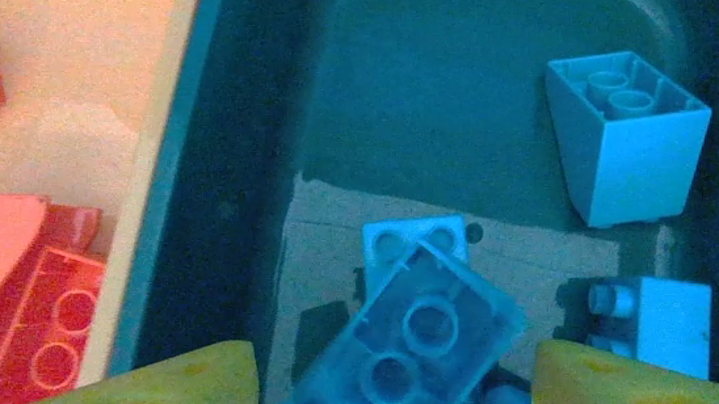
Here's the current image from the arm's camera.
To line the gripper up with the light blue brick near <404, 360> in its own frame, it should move 0.003 m to the right and 0.026 m down.
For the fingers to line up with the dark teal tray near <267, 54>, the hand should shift 0.039 m to the left.
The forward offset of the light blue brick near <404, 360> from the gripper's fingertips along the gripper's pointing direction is 0.026 m.
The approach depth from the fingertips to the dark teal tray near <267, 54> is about 0.091 m.
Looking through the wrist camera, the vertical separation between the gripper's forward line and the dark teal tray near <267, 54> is 0.036 m up.
